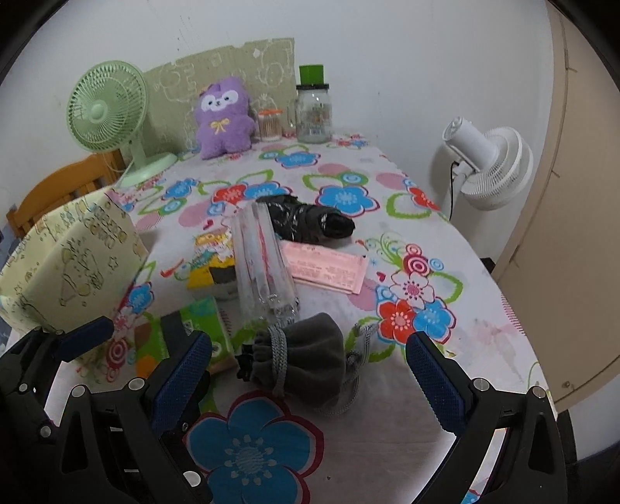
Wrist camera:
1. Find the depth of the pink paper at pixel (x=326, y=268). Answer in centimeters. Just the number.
19.9
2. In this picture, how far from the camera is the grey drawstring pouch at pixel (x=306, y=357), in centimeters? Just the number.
11.8
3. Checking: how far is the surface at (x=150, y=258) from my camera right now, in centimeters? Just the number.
23.6
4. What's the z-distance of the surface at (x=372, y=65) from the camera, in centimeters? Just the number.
45.8
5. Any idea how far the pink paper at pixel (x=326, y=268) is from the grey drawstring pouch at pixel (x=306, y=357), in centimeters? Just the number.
9.4
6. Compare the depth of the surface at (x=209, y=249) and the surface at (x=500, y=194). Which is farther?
surface at (x=500, y=194)
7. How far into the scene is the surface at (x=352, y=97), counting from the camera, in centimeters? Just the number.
52.7
